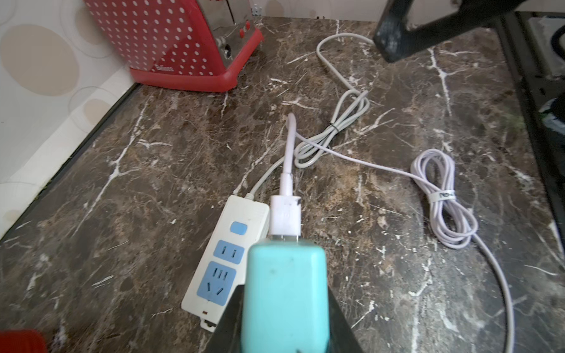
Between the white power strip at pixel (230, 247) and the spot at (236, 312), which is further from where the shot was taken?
The white power strip at pixel (230, 247)

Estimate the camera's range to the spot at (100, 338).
242 mm

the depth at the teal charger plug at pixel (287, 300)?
63 mm

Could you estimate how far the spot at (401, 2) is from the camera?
94 mm

